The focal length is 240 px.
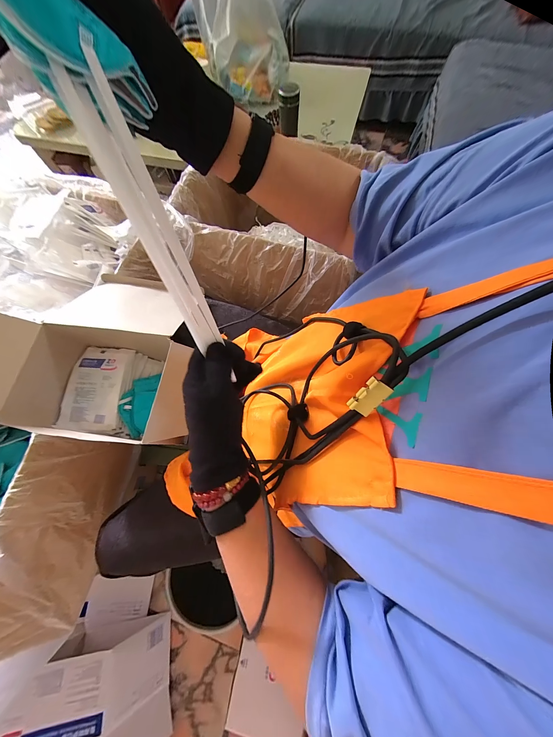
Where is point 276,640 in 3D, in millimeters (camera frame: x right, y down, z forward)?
(0, 226, 198)

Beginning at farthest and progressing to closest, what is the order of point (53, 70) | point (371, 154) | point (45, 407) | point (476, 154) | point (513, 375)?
point (371, 154) > point (45, 407) > point (476, 154) > point (53, 70) > point (513, 375)

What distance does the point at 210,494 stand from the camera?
0.738ft

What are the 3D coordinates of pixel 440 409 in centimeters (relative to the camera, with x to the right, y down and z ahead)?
(10.9, 2.7, 15.8)

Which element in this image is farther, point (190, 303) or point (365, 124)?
point (365, 124)

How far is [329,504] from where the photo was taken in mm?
207

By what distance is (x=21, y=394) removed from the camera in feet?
1.443

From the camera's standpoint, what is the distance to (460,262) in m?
0.188

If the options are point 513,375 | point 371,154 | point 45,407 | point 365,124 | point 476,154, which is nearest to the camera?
point 513,375

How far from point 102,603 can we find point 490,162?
4.294 feet

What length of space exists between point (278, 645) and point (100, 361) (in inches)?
22.40

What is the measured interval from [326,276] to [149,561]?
0.704m

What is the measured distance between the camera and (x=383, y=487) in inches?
6.82

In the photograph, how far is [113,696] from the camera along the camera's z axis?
0.628 m

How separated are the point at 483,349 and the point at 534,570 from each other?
0.370 ft

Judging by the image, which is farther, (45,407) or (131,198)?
(45,407)

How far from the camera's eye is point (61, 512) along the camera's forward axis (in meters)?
0.481

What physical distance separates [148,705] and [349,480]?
3.498ft

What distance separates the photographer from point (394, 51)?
139.2cm

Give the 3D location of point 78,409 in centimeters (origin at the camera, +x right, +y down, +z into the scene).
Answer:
(-42.4, 8.7, 51.2)

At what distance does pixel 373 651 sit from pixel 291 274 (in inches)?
25.36

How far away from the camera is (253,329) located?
0.513 m
